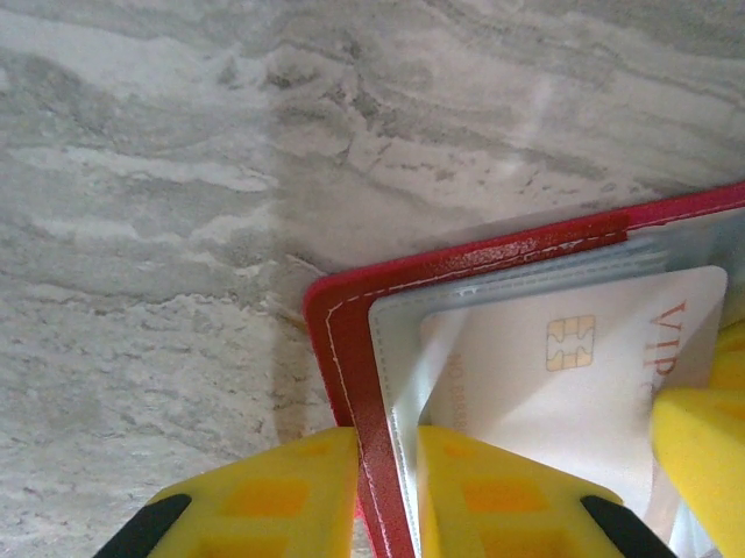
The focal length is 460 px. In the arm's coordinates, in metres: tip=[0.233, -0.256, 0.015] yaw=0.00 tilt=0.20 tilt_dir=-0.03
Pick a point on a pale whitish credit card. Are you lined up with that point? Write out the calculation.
Pale whitish credit card: at (560, 394)
Going straight down, the gripper lands at: (384, 451)
Error right in the picture ~ 0.035 m
Error up in the picture ~ 0.012 m
Picture right, in the arm's axes = (cos(yaw), sin(yaw)) = (cos(0.00), sin(0.00)) = (1.000, 0.000)
Picture up, in the arm's axes = (-sin(yaw), cos(yaw)) = (0.000, 1.000)
Move = error right * picture right + error up * picture up = 0.035 * (1.000, 0.000) + 0.012 * (0.000, 1.000) = (0.035, 0.012) m
New position = tip + move = (0.233, -0.256) + (0.035, 0.012) = (0.268, -0.244) m
Length of the move = sqrt(0.035**2 + 0.012**2) = 0.037 m
Lined up (within 0.02 m)? 0.037 >= 0.02, so no
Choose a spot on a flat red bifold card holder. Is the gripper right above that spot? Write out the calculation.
Flat red bifold card holder: at (347, 350)
Going straight down, the gripper lands at: (384, 451)
Error right in the picture ~ -0.007 m
Error up in the picture ~ 0.026 m
Picture right, in the arm's axes = (cos(yaw), sin(yaw)) = (cos(0.00), sin(0.00)) = (1.000, 0.000)
Picture up, in the arm's axes = (-sin(yaw), cos(yaw)) = (0.000, 1.000)
Move = error right * picture right + error up * picture up = -0.007 * (1.000, 0.000) + 0.026 * (0.000, 1.000) = (-0.007, 0.026) m
New position = tip + move = (0.233, -0.256) + (-0.007, 0.026) = (0.226, -0.230) m
Length of the move = sqrt((-0.007)**2 + 0.026**2) = 0.027 m
Lined up (within 0.02 m)? 0.027 >= 0.02, so no
